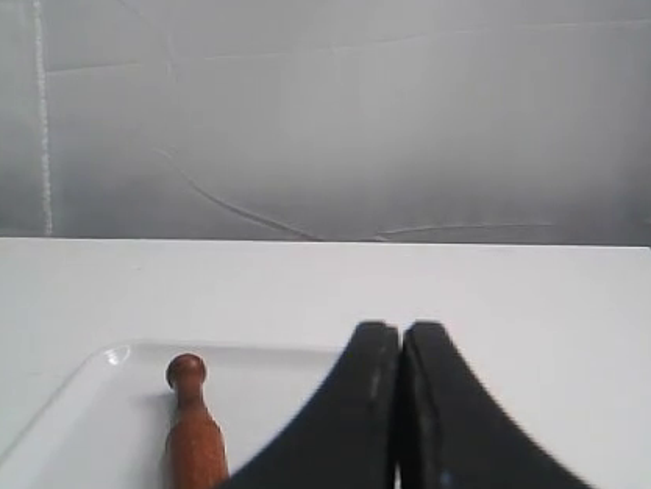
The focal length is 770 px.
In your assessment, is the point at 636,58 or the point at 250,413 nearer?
the point at 250,413

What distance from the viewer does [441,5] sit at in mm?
746

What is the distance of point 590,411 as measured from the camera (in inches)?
19.21

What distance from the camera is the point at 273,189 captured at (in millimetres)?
834

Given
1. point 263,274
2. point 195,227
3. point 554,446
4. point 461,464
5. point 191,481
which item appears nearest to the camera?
point 461,464

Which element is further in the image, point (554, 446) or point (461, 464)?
point (554, 446)

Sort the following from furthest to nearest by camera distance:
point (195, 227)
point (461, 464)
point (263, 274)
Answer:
point (195, 227), point (263, 274), point (461, 464)

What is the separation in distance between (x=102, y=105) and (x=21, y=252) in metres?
0.177

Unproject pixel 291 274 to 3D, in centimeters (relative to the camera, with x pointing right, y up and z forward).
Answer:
(-3.0, -2.6, 68.0)

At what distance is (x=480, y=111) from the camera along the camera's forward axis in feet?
2.562

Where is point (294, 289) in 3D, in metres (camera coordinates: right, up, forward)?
(-0.026, -0.038, 0.652)

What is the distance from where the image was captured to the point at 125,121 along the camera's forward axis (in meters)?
0.819

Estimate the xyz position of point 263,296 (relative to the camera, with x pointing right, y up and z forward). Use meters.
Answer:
(-0.051, -0.042, 0.641)

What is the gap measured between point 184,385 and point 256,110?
1.264 ft

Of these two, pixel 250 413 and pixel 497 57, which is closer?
pixel 250 413

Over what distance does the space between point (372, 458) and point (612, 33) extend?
2.471ft

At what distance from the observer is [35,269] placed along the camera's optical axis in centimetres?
70.0

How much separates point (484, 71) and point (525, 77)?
1.65 inches

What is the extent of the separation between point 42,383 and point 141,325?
87 millimetres

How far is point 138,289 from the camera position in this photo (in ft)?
2.158

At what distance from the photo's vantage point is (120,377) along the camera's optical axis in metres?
0.535

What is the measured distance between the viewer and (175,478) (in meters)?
0.419

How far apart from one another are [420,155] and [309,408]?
731mm
